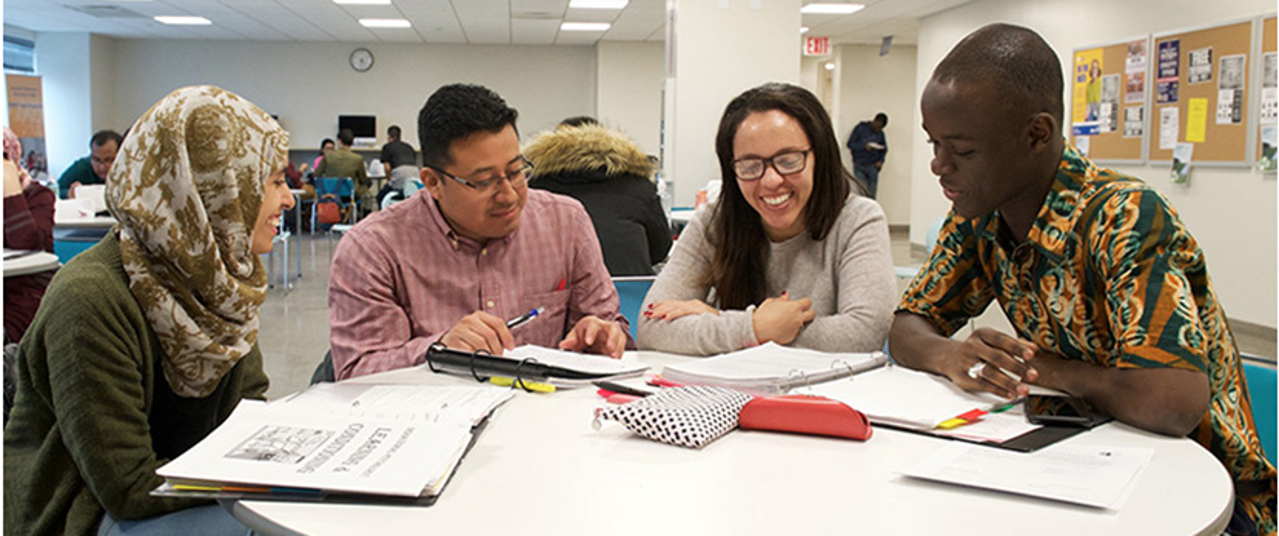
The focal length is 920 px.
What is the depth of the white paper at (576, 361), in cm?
168.6
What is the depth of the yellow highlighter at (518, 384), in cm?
154.0
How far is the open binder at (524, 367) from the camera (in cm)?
162.7
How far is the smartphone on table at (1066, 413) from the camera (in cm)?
133.2
